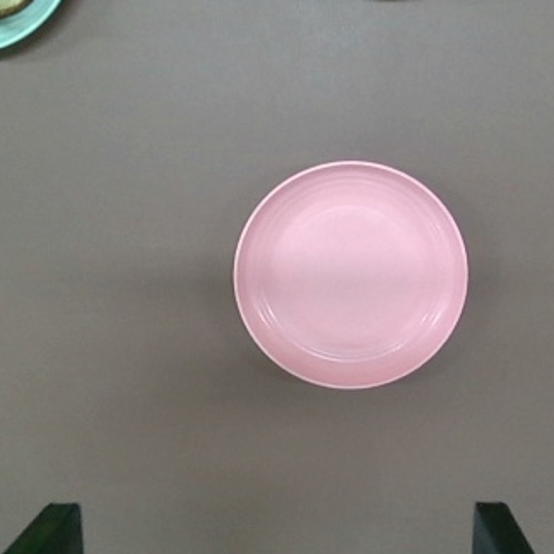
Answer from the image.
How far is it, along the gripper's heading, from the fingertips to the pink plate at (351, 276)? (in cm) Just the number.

41.8

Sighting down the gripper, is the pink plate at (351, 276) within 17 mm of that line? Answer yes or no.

no

